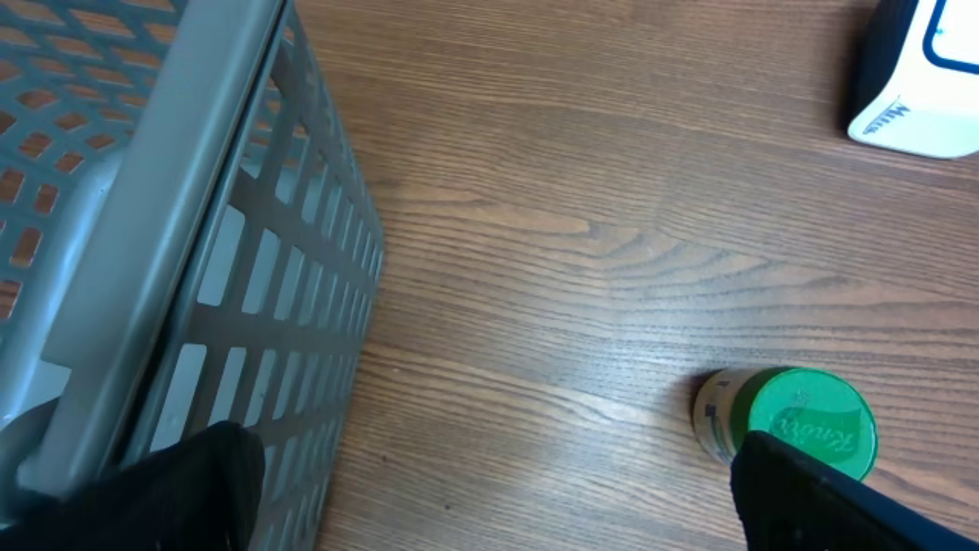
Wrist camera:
Input: tcp to the white barcode scanner along the approach axis, how far
(A) 269mm
(B) 127mm
Output: A
Input: How far left or right of the fingertips is the grey plastic basket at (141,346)?
(A) 60mm left
(B) 60mm right
Output: A
Input: Is the white barcode scanner leftward or rightward of the gripper?
(A) left
(B) right
Output: B
